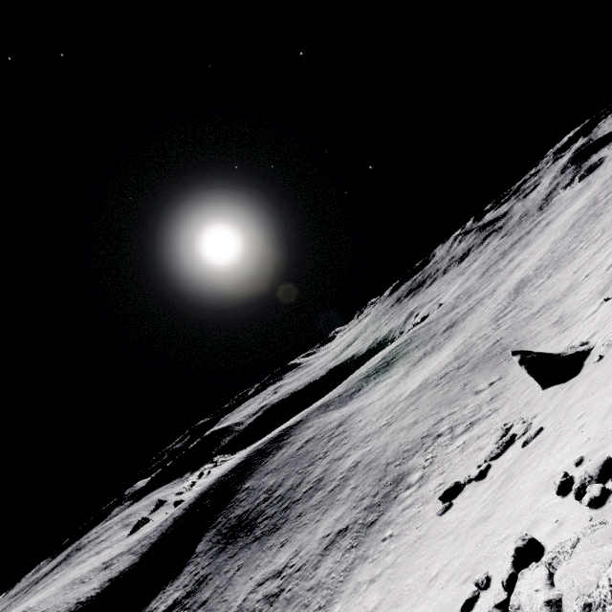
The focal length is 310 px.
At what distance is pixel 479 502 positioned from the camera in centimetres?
1155

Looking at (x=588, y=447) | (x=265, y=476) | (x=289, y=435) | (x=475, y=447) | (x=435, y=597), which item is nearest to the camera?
(x=588, y=447)

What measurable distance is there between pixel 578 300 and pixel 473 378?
9.99 metres

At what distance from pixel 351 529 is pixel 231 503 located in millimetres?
33968

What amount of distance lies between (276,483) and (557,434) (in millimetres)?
38430

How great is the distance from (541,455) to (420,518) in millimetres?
7670

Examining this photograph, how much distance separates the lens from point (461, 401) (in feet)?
78.8

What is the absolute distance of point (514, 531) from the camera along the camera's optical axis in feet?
26.2

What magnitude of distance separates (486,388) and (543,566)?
796 inches

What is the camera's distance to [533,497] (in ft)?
28.0

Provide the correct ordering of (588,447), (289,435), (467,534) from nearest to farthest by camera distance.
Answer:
(588,447)
(467,534)
(289,435)

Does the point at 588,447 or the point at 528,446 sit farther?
the point at 528,446

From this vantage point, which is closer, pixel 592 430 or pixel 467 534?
pixel 592 430

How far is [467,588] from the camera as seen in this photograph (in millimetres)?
7848

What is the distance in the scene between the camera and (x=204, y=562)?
37.0m

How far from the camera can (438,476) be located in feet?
56.8

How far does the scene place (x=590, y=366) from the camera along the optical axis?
1290 centimetres

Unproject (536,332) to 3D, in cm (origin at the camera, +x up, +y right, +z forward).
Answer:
(-214, 1877, 2488)

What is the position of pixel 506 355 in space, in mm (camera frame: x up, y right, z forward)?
(-4076, 16582, 25328)

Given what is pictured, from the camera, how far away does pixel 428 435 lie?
23.1 m

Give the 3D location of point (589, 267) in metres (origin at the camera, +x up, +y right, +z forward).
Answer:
(3.60, 26.33, 28.42)

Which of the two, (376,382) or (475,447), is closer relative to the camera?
(475,447)

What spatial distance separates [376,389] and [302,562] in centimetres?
3471
